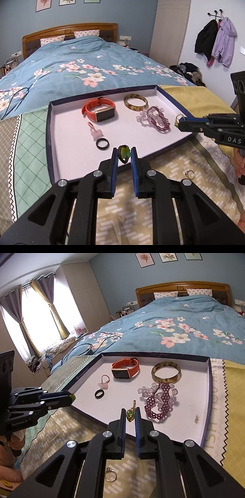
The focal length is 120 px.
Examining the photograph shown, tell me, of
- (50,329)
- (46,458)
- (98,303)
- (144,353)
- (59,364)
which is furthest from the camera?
(98,303)

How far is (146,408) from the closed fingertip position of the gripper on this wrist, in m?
0.057

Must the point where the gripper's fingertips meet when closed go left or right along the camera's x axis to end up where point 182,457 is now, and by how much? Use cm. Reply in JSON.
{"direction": "right", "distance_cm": 3.1}

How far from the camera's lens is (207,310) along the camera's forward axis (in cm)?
95.1

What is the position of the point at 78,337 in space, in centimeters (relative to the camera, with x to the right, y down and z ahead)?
(-93.3, -80.9, 226.4)

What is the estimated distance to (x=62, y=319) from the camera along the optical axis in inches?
83.63

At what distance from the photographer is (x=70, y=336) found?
2.313 meters

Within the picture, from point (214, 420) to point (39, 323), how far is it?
273.0 centimetres

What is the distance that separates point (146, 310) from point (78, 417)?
154.8 centimetres

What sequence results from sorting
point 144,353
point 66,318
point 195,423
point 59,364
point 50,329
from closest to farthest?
point 195,423
point 144,353
point 59,364
point 50,329
point 66,318

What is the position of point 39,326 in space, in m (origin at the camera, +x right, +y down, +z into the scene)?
(-1.720, -1.036, 1.766)

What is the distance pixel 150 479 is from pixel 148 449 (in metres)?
0.082

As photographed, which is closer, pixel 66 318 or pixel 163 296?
pixel 163 296

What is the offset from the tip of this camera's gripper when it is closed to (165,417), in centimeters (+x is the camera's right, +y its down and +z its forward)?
(5.5, 1.7, 3.0)

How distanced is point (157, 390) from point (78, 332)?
265.7 centimetres

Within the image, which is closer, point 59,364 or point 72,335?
point 59,364

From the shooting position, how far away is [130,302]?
2206 millimetres

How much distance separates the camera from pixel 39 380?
169.8cm

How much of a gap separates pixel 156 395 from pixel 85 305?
8.761 ft

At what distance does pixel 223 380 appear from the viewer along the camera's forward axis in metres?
0.158

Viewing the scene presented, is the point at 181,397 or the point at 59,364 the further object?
the point at 59,364

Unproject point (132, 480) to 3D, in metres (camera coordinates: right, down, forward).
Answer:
(0.010, 0.129, 0.099)

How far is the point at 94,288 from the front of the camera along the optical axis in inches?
85.10

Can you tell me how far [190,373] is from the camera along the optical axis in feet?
0.674

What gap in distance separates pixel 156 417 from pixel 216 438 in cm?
9.7

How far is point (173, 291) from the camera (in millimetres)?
1431

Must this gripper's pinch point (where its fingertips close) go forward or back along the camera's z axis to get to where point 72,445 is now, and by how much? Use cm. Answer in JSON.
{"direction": "back", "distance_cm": 6.4}
